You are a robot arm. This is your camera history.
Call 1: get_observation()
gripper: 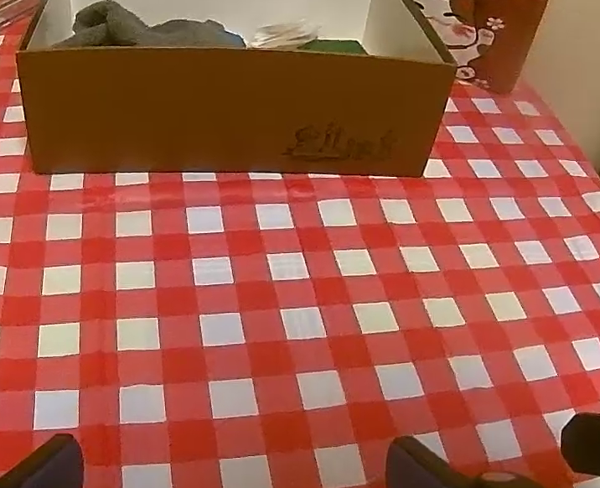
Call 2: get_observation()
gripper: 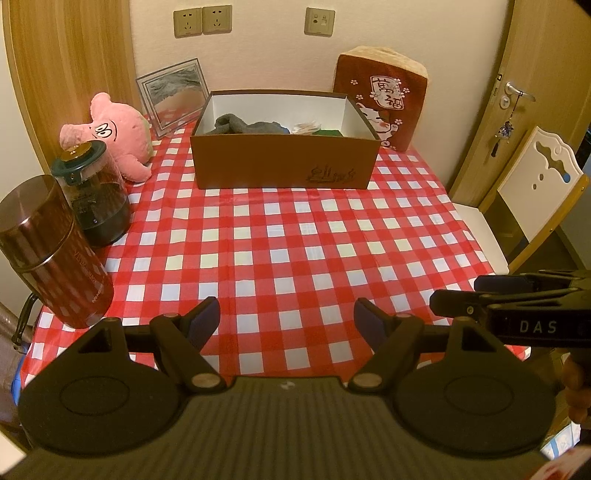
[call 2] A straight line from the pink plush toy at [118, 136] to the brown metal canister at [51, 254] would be 318 mm long.
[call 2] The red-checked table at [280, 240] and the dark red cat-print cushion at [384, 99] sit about 447 mm from each other.
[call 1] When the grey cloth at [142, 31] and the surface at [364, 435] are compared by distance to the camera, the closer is the surface at [364, 435].
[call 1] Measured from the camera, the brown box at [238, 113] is 483 mm away.
